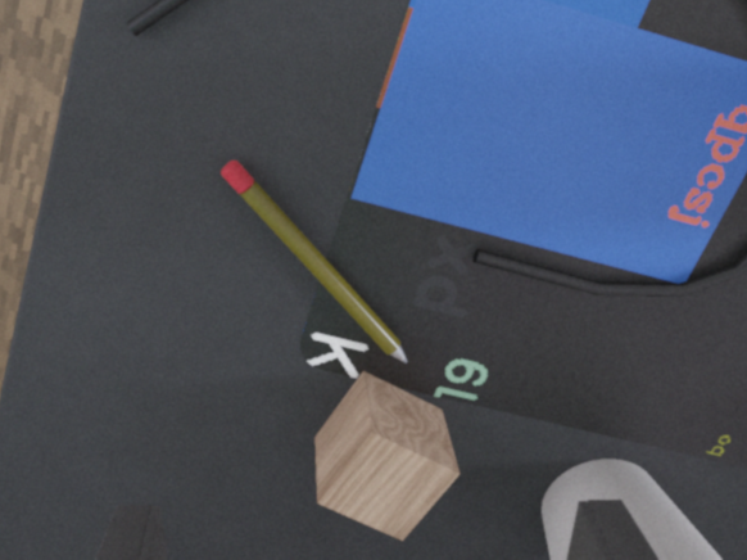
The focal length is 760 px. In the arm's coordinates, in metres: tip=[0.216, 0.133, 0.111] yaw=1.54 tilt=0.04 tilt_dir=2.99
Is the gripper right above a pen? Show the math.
Pen: pixel (311, 258)
Spot straight below the gripper: (325, 160)
Gap right in the image ≈ -0.006 m
Gap up in the image ≈ -0.041 m
Image right, in the arm's axes = (cos(yaw), sin(yaw)) = (cos(1.54), sin(1.54)) = (0.031, 1.000)
Image up, in the arm's axes = (-sin(yaw), cos(yaw)) = (-1.000, 0.031)
Move = gap right × image right + gap up × image up = -0.006 × (0.031, 1.000) + (-0.041) × (-1.000, 0.031) = (0.041, -0.007) m
New position = tip + move = (0.216, 0.133) + (0.041, -0.007) = (0.257, 0.126) m
Length of the move = √(0.041² + (-0.007)²) = 0.042 m
Lined up (within 0.02 m)? 0.042 ≥ 0.02, so no
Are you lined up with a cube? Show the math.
Cube: pixel (384, 457)
Spot straight below the gripper: (325, 160)
Gap right in the image ≈ 0.025 m
Gap up in the image ≈ -0.118 m
Image right, in the arm's axes = (cos(yaw), sin(yaw)) = (cos(1.54), sin(1.54)) = (0.031, 1.000)
Image up, in the arm's axes = (-sin(yaw), cos(yaw)) = (-1.000, 0.031)
Move = gap right × image right + gap up × image up = 0.025 × (0.031, 1.000) + (-0.118) × (-1.000, 0.031) = (0.119, 0.021) m
New position = tip + move = (0.216, 0.133) + (0.119, 0.021) = (0.335, 0.154) m
Length of the move = √(0.119² + 0.021²) = 0.121 m
Lined up (within 0.02 m)? 0.121 ≥ 0.02, so no
